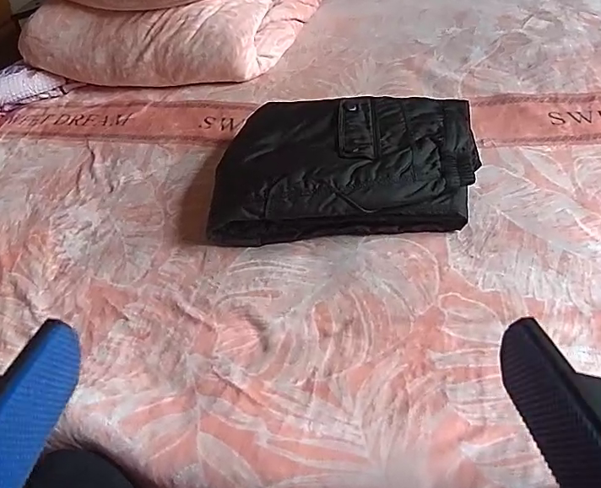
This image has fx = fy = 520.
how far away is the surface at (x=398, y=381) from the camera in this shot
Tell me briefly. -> The distance between the lens and the surface at (x=398, y=381) is 481 millimetres.
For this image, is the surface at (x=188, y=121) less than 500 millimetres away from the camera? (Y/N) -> N
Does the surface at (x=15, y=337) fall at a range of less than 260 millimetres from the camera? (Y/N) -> N
